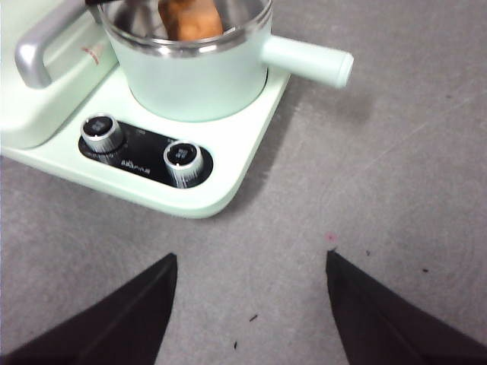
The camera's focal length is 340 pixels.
I'm trying to aim at the potato at pixel (x=191, y=18) — tell me the sideways and up/down shift. Left: 53 mm, up: 96 mm.
I'm trying to aim at the steamer at pixel (x=198, y=75) — tell me the sideways and up/down shift. Left: 45 mm, up: 50 mm.
What's the approach distance from the fingertips to the potato at pixel (x=191, y=18)? 237 mm.
How far must the end effector move forward until its tips are level with the steamer at pixel (x=198, y=75)? 207 mm.
